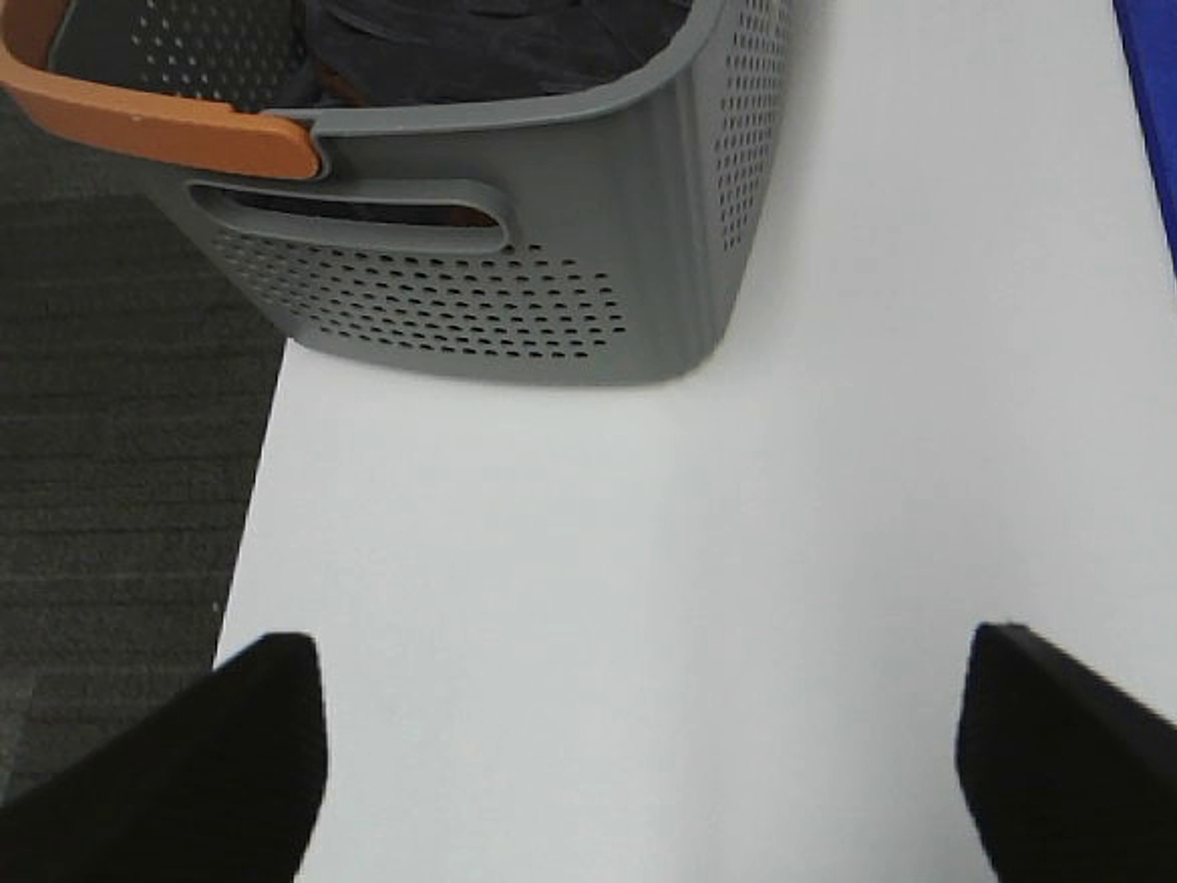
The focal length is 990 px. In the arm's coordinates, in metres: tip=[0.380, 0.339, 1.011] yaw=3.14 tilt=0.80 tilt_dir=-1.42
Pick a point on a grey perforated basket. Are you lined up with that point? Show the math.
Grey perforated basket: pixel (618, 192)
Spot straight below the gripper: (738, 832)
Offset right in the image ≈ -0.027 m
Offset up in the image ≈ 0.191 m
Image right, in the arm's axes = (cos(yaw), sin(yaw)) = (cos(3.14), sin(3.14)) = (-1.000, 0.002)
Image up, in the arm's axes = (-sin(yaw), cos(yaw)) = (-0.002, -1.000)
Move = offset right * image right + offset up * image up = -0.027 * (-1.000, 0.002) + 0.191 * (-0.002, -1.000) = (0.027, -0.191) m
Target = tip + move = (0.380, 0.339) + (0.027, -0.191) = (0.407, 0.148) m
Distance to move = sqrt(0.027^2 + (-0.191)^2) = 0.193 m
Lined up (within 0.02 m)? 0.193 >= 0.02, so no
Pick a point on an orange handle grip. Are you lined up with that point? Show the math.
Orange handle grip: pixel (167, 129)
Spot straight below the gripper: (738, 832)
Offset right in the image ≈ -0.163 m
Offset up in the image ≈ 0.196 m
Image right, in the arm's axes = (cos(yaw), sin(yaw)) = (cos(3.14), sin(3.14)) = (-1.000, 0.002)
Image up, in the arm's axes = (-sin(yaw), cos(yaw)) = (-0.002, -1.000)
Move = offset right * image right + offset up * image up = -0.163 * (-1.000, 0.002) + 0.196 * (-0.002, -1.000) = (0.163, -0.196) m
Target = tip + move = (0.380, 0.339) + (0.163, -0.196) = (0.543, 0.143) m
Distance to move = sqrt(0.163^2 + (-0.196)^2) = 0.255 m
Lined up (within 0.02 m)? 0.255 >= 0.02, so no
